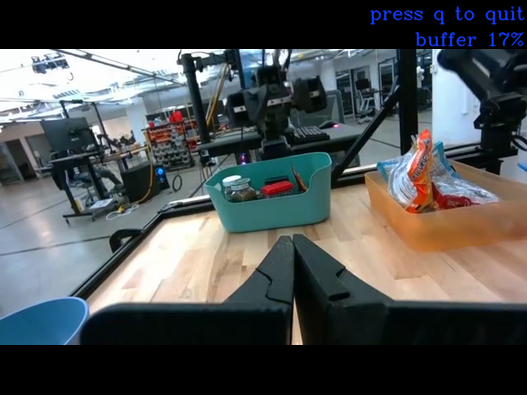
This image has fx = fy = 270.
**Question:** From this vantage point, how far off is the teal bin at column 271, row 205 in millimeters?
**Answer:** 540

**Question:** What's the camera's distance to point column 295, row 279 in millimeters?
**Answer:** 85

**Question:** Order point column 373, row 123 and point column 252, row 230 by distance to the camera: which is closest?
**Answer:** point column 252, row 230

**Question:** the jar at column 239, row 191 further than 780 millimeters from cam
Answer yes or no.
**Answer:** No.

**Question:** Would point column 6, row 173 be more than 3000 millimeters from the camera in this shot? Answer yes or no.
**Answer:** Yes.

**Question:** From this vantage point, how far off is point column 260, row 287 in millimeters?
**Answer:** 65

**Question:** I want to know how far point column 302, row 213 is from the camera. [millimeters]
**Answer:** 541

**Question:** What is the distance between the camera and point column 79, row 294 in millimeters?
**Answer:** 447

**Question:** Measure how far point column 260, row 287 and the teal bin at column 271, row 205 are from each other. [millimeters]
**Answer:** 476

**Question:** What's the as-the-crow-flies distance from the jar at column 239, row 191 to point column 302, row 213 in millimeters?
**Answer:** 141

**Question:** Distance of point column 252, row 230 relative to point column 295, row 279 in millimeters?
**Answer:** 493

